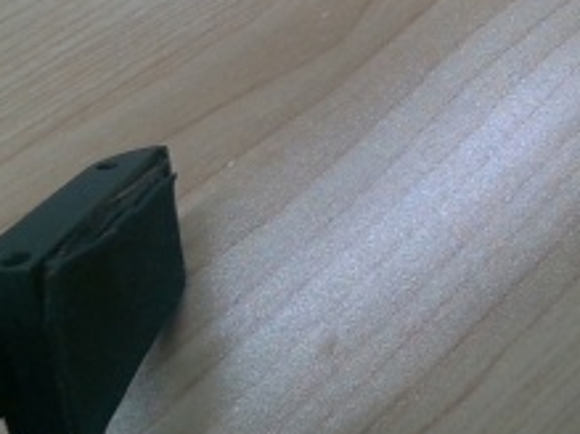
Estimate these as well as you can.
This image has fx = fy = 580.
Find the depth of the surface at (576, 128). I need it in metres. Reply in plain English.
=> Relative to the camera, the surface at (576, 128) sits at a depth of 0.108 m.
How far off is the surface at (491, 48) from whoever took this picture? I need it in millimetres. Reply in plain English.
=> From the viewpoint of this photo, the surface at (491, 48) is 116 mm away.
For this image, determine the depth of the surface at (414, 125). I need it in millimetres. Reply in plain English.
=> The distance from the camera to the surface at (414, 125) is 112 mm.
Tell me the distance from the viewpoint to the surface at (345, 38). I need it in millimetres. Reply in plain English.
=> The distance from the camera to the surface at (345, 38) is 121 mm.
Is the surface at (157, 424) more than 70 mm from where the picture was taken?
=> Yes
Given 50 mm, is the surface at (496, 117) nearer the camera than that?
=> No
